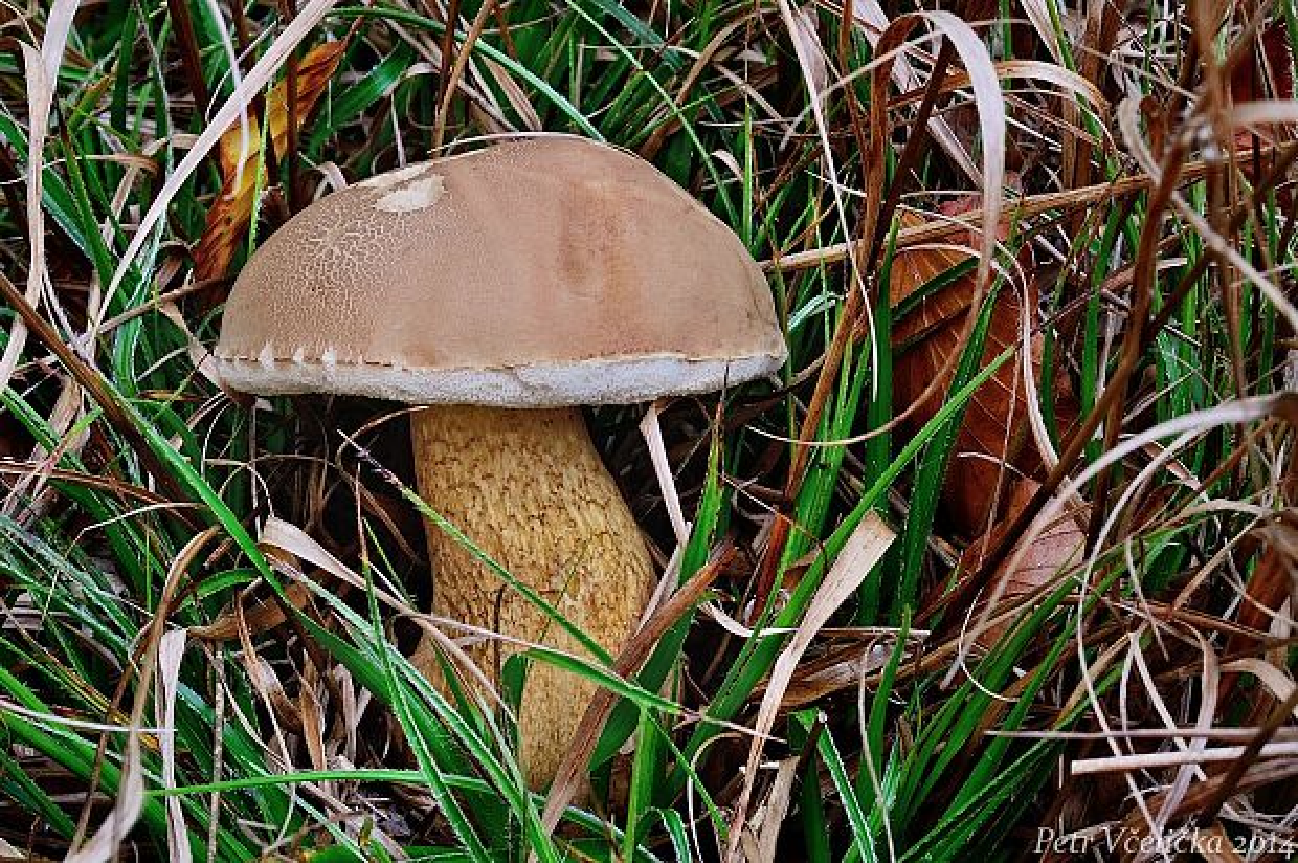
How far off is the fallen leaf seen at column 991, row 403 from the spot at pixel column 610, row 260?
approx. 8.6 cm
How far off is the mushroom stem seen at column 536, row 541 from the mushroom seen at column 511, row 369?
approx. 5.2 cm
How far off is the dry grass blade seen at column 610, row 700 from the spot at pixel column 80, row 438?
approx. 12.9 cm
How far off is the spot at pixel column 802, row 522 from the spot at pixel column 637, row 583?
approx. 3.9 cm
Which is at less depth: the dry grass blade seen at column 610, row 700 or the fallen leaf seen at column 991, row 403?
the dry grass blade
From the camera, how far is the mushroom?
approx. 30.1 cm
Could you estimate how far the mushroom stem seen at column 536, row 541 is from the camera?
approx. 34.3 cm
